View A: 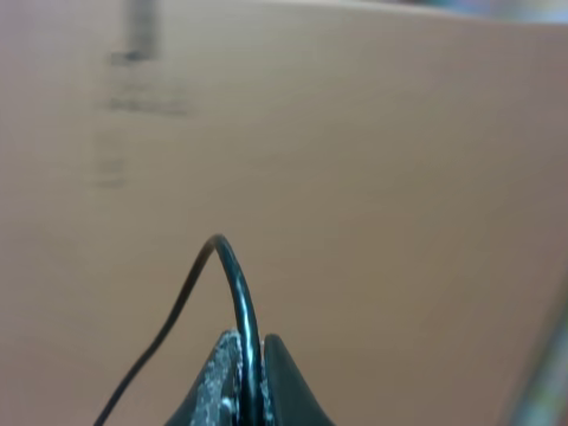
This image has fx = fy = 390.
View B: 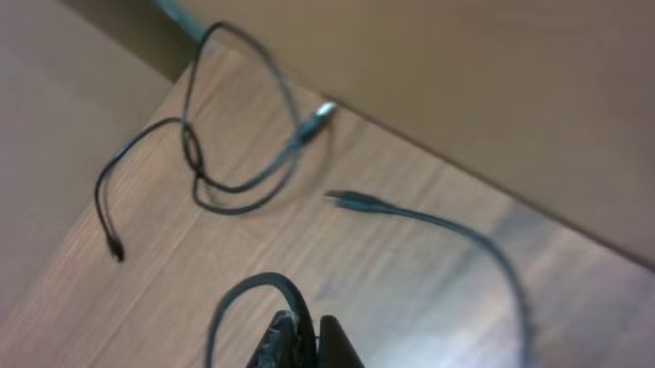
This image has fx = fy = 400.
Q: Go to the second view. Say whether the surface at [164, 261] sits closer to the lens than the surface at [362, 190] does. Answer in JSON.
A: {"estimate": false}
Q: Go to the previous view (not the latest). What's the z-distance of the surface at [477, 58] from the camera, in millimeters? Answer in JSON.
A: {"estimate_mm": 450}
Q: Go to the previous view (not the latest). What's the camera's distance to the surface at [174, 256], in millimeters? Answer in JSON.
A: {"estimate_mm": 520}
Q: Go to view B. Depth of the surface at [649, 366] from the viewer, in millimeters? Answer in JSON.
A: {"estimate_mm": 179}
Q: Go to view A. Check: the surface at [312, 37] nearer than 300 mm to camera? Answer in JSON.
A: {"estimate": false}
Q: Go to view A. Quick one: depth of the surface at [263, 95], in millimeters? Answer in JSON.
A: {"estimate_mm": 454}
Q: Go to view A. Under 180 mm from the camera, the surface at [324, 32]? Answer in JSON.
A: {"estimate": false}
